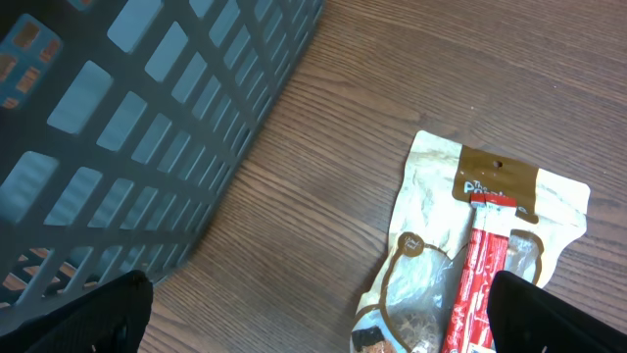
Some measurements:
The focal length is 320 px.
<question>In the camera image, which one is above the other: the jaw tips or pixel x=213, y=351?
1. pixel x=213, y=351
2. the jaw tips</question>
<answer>2</answer>
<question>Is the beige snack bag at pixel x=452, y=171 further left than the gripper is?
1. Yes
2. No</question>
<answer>2</answer>
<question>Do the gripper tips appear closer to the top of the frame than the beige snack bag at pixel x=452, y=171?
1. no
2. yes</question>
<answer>1</answer>
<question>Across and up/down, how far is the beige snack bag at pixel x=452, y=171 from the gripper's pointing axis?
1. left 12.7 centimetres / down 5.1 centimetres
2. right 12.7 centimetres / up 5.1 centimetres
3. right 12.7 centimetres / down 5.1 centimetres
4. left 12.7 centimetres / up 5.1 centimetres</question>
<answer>3</answer>
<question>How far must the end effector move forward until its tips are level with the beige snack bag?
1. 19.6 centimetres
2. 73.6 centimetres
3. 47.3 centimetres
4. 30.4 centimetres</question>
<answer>1</answer>
